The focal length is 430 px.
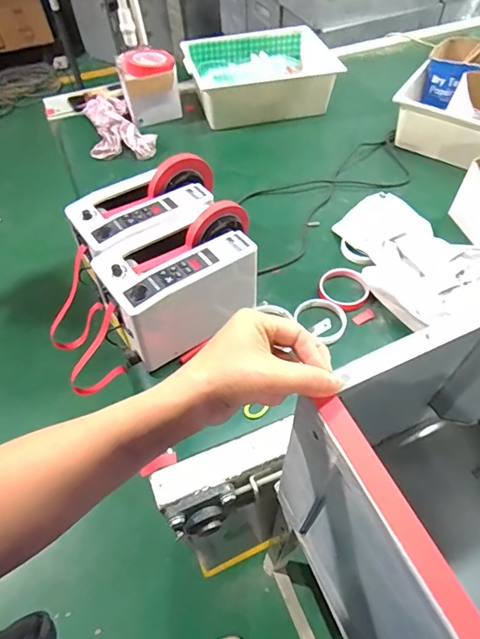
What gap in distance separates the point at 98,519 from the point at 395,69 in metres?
1.563

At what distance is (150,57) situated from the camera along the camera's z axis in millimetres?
1103

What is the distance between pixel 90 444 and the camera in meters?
0.261

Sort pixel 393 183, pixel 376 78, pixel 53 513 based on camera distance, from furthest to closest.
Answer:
pixel 376 78 > pixel 393 183 > pixel 53 513

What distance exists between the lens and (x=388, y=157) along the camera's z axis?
0.994 meters

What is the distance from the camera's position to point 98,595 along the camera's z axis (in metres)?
1.133

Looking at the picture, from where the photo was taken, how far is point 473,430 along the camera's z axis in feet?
1.950

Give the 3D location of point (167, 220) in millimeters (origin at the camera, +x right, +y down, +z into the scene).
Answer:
(-113, -155, 665)

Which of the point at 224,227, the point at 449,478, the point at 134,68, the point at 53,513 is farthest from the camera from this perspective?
the point at 134,68

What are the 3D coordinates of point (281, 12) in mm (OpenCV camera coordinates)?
(171, -1256, 1748)

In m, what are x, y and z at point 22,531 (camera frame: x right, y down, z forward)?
(-0.129, 0.126, 0.255)

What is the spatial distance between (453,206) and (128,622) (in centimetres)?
125.0

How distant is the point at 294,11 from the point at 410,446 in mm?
1764

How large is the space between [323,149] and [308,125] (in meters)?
0.122

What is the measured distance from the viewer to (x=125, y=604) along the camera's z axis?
1118mm

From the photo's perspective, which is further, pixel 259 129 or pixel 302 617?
pixel 259 129

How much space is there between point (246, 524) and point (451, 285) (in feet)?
1.760

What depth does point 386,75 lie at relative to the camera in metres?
1.231

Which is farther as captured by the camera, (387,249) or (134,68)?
(134,68)

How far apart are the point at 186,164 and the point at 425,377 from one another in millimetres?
511

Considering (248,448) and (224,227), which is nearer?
(248,448)

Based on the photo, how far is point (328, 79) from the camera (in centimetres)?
107.3

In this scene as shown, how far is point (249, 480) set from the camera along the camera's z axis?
0.567 m
